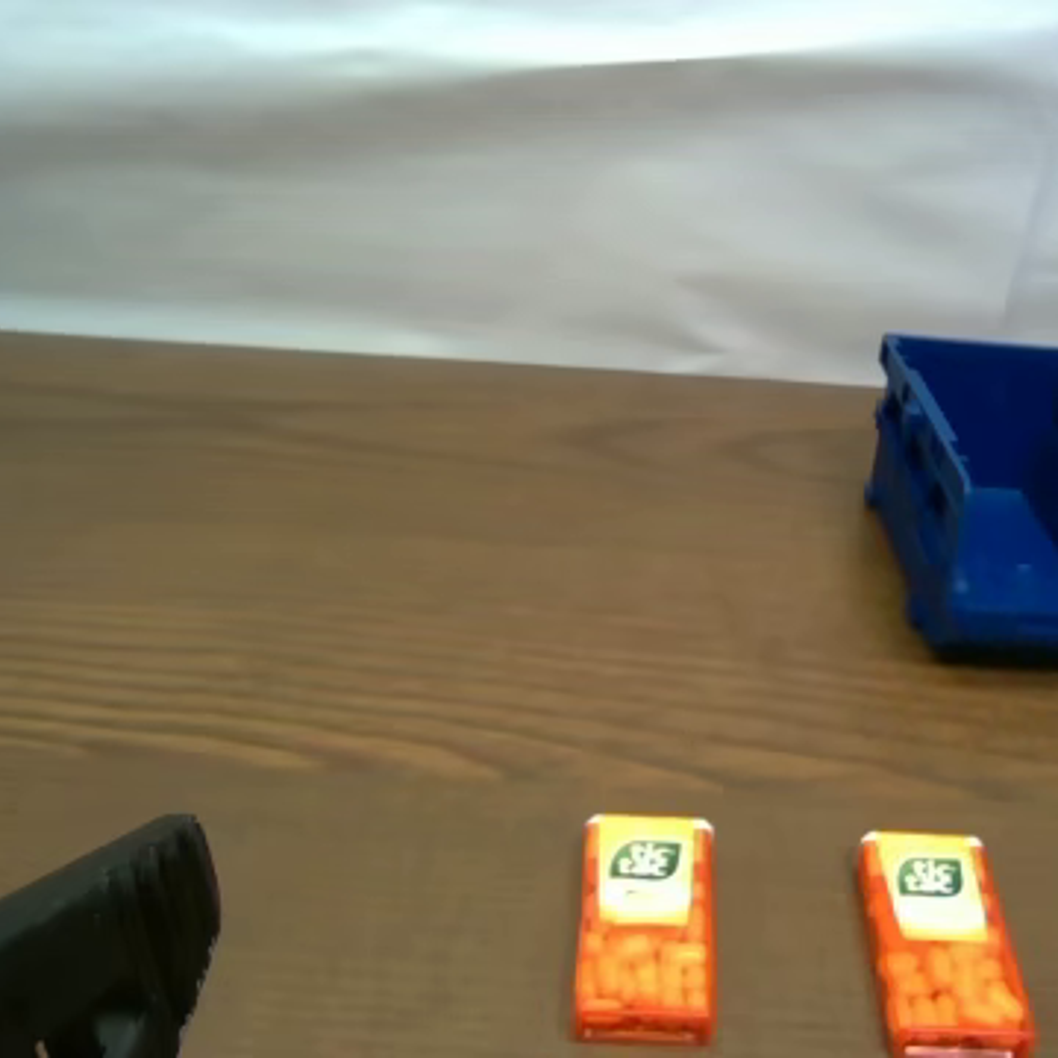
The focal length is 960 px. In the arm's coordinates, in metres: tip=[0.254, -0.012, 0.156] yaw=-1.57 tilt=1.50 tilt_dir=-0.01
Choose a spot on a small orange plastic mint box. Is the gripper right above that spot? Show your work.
Small orange plastic mint box: pixel (648, 930)
Where the gripper would land: below the picture
Gap right in the picture ≈ 0.002 m
Gap up in the picture ≈ 0.101 m
Picture right, in the arm's axes = (cos(yaw), sin(yaw)) = (cos(-1.57), sin(-1.57)) = (0.001, -1.000)
Picture up, in the arm's axes = (-sin(yaw), cos(yaw)) = (1.000, 0.001)
Move = gap right × picture right + gap up × picture up = 0.002 × (0.001, -1.000) + 0.101 × (1.000, 0.001) = (0.101, -0.002) m
Goal = tip + move = (0.254, -0.012) + (0.101, -0.002) = (0.355, -0.014) m
Length of the move = √(0.101² + (-0.002)²) = 0.101 m
Lined up (within 0.02 m)? 0.101 ≥ 0.02, so no
